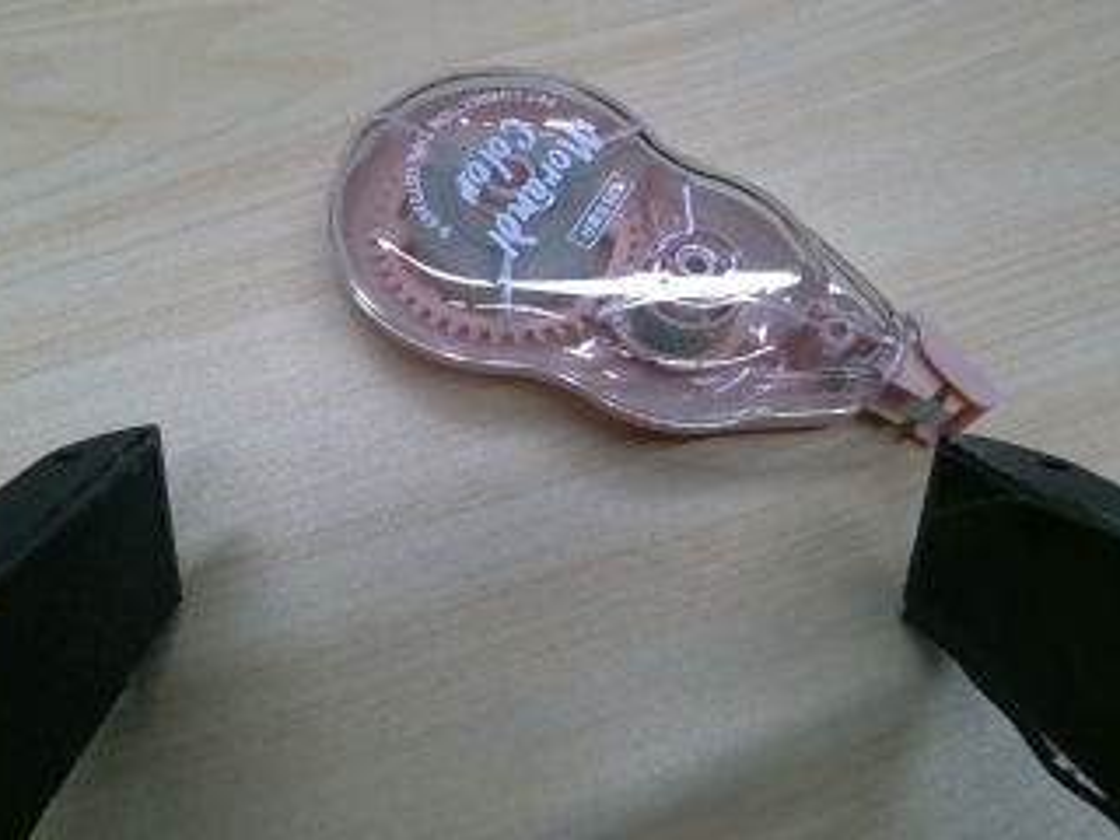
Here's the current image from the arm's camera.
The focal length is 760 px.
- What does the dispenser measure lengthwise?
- 0.093 meters or so.
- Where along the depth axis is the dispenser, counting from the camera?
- 0.104 meters, roughly.
